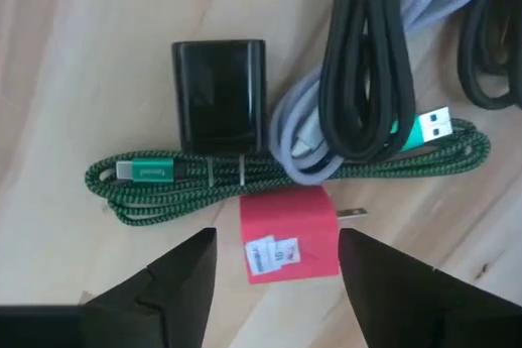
hand lateral shift for the red charger seen at (289, 240): Right by 6 millimetres
hand lateral shift for the black charger seen at (219, 93): Left by 21 millimetres
forward distance from the fingertips along the tool axis to the red charger seen at (289, 240): 22 millimetres
approach-axis distance from the jaw tips to the black charger seen at (219, 93): 22 millimetres
